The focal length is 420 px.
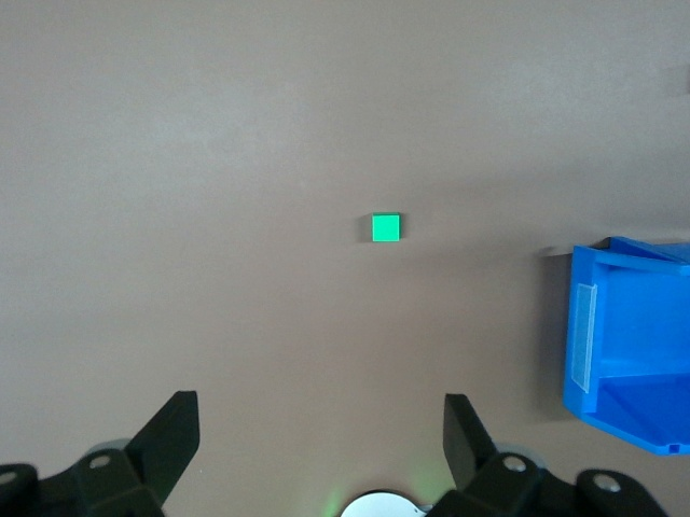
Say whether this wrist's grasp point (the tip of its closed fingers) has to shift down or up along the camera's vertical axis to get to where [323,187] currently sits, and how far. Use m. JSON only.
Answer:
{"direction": "up", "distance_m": 0.166}

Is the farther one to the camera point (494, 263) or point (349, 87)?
point (494, 263)

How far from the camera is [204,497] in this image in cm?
69.9

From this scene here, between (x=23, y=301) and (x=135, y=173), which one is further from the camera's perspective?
(x=23, y=301)

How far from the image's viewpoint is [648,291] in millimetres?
600

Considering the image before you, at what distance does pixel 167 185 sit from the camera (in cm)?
58.1

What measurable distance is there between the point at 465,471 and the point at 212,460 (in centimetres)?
66.8

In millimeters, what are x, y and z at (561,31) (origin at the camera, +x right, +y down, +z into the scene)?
(275, -300, 535)

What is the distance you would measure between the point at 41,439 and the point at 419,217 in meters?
0.71

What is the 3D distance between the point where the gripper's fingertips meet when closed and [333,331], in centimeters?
46.3

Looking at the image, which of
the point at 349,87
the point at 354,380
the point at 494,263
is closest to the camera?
the point at 349,87

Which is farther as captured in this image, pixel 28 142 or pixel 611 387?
pixel 611 387

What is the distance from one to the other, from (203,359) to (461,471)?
0.58 meters

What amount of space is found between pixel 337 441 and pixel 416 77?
55.5cm

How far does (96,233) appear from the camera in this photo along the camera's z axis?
0.60 m

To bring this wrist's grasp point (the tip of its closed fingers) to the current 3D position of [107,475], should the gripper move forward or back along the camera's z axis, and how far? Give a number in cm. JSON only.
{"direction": "back", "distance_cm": 6.4}

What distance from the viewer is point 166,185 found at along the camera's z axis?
22.88 inches

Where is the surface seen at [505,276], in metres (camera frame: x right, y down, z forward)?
(0.226, 0.019, 0.600)

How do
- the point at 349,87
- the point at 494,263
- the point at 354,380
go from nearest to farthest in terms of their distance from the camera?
the point at 349,87, the point at 494,263, the point at 354,380

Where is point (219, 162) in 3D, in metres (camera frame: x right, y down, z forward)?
(-0.177, -0.139, 0.573)

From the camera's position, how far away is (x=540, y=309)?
609mm

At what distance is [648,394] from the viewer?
0.60m

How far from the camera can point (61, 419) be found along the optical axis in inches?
26.39

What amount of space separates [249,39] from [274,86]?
0.217ft

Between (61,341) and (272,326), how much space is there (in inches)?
12.96

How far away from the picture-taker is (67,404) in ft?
2.18

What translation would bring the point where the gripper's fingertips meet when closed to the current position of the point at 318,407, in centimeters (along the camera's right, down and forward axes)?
(-3.6, 16.5, 49.0)
